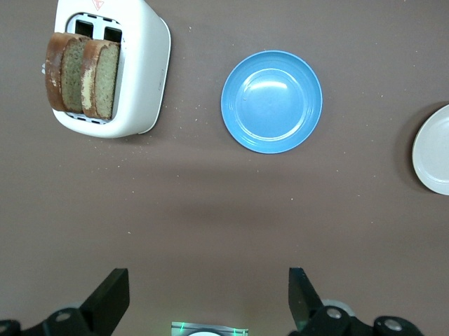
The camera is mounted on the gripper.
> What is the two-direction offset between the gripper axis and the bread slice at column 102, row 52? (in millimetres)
147 mm to the left and 196 mm up
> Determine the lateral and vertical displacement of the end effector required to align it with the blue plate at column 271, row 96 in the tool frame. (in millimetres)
100 mm to the right and 179 mm up
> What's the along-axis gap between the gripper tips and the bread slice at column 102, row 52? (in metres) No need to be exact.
approx. 0.19 m
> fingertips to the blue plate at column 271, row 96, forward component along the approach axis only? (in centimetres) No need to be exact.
approx. 40 cm
